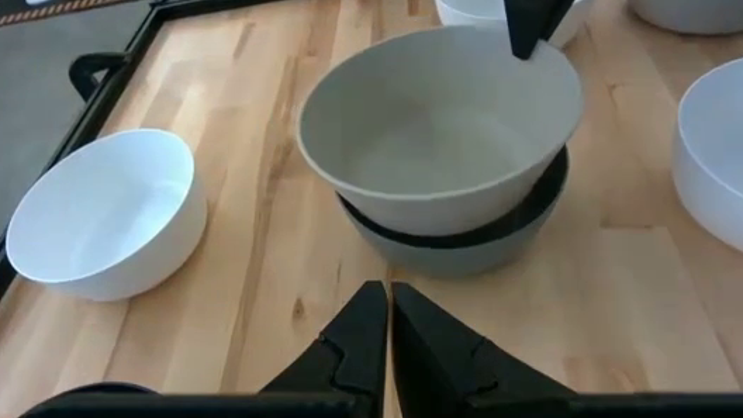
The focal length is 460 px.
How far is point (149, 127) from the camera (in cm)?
51.9
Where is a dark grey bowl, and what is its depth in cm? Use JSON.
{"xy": [463, 254], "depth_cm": 27.9}
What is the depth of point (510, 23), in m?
0.28
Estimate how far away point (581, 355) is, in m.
0.28
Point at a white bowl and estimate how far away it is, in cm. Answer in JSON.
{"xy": [107, 223], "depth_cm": 42.2}
